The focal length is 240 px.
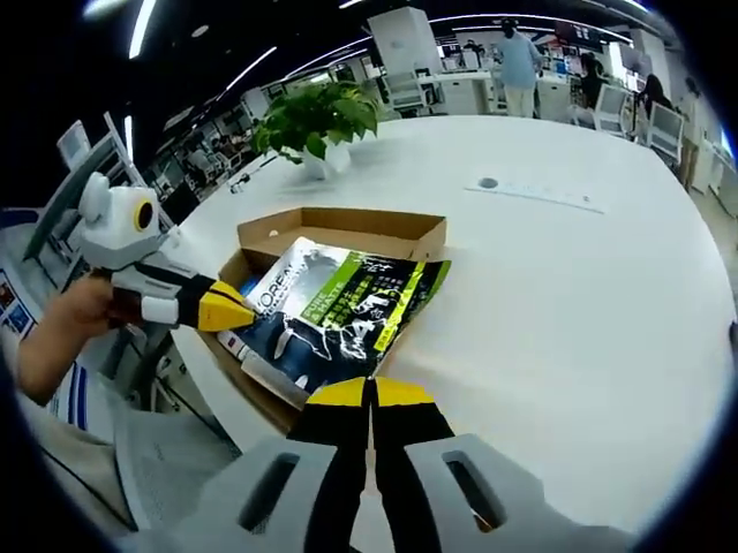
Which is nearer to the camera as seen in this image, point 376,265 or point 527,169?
point 376,265

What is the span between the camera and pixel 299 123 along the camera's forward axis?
51.0cm

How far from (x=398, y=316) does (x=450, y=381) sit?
12.2 centimetres

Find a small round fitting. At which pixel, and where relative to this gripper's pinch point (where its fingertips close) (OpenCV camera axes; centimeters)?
(490, 182), offset (23.2, -23.7, 29.7)

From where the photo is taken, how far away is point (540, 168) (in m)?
0.411

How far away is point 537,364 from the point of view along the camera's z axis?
19.7cm

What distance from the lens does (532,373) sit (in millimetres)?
194

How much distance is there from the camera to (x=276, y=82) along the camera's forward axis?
182.45 inches

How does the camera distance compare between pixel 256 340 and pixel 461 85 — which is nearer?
pixel 256 340

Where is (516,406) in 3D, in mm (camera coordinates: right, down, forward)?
(143, 131, 180)

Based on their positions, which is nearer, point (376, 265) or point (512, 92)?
point (376, 265)

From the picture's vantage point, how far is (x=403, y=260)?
190 mm

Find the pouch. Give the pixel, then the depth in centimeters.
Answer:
(341,305), 17.5 centimeters

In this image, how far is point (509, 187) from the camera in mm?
399

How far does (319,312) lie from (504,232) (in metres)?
0.303

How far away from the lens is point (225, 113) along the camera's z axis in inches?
177.77

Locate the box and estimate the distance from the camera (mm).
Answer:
(346,219), 418 mm

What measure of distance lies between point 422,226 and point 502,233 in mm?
127

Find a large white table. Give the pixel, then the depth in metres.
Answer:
[577,288], 0.228 metres

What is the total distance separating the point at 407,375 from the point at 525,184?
41.7 centimetres

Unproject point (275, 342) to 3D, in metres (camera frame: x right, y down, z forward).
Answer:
(-0.071, 0.053, 0.167)

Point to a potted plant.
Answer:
[311, 121]
